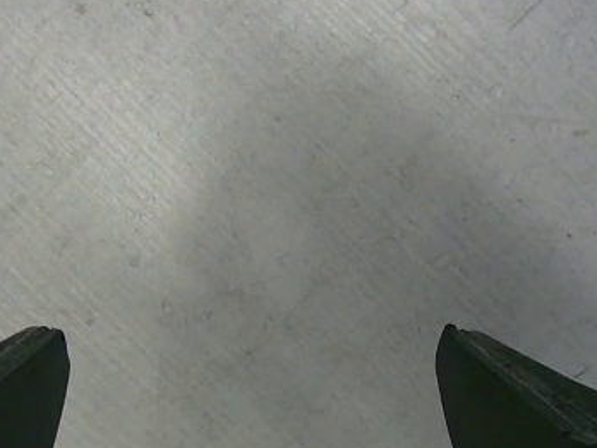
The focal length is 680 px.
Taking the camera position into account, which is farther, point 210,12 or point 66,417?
point 66,417

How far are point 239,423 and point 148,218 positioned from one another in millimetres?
73

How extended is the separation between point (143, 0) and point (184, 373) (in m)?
0.116

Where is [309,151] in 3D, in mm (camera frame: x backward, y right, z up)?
(-199, 3, 21)

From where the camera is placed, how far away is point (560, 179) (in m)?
0.196

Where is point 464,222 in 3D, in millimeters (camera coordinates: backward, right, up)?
(-200, 48, 0)

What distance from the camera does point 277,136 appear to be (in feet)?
0.653

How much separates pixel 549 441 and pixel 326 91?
0.411ft

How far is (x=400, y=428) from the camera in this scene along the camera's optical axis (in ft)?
0.706

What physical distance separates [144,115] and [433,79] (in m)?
0.084

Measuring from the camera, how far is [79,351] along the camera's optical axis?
0.717 feet

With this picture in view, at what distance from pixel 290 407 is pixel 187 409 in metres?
0.034

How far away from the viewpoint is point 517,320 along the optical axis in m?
0.205

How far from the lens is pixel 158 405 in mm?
220

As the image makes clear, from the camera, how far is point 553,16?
0.613ft

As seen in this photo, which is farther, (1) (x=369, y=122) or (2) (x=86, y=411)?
(2) (x=86, y=411)

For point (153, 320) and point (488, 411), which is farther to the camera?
point (153, 320)

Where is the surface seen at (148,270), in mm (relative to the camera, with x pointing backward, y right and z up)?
(-211, -48, -15)

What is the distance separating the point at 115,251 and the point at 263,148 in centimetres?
5.7

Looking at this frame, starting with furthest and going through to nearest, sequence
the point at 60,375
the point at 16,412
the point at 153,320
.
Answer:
the point at 153,320, the point at 60,375, the point at 16,412

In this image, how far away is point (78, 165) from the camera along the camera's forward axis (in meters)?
0.205

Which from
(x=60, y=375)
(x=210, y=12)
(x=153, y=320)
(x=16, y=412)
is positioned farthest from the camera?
(x=153, y=320)

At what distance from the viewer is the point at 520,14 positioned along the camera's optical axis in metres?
0.188
